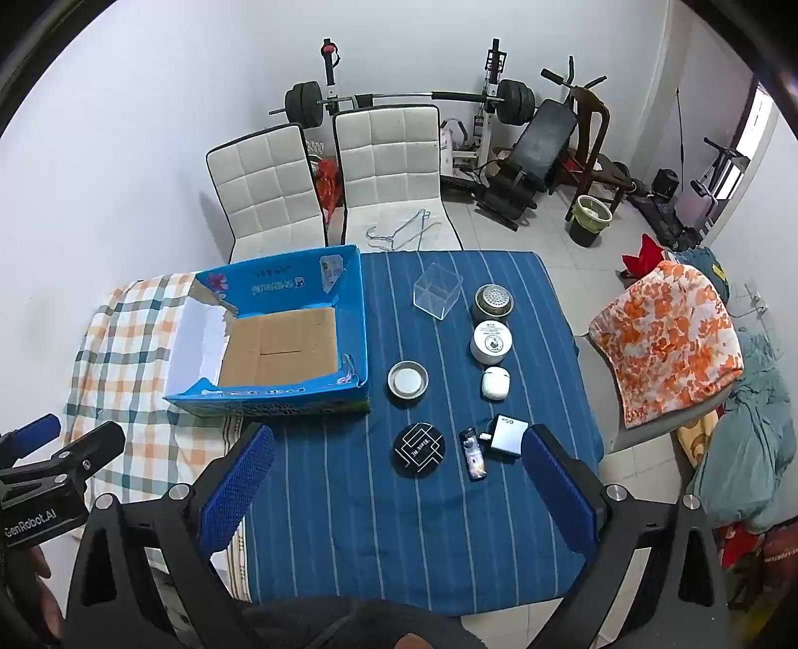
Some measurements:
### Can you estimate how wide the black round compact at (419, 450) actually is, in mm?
81 millimetres

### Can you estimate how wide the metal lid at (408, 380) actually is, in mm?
71 millimetres

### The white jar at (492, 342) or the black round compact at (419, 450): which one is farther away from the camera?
the white jar

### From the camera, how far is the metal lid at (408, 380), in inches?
20.9 inches

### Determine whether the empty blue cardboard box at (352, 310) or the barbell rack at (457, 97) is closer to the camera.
the empty blue cardboard box

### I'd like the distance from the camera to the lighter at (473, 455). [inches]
18.5 inches

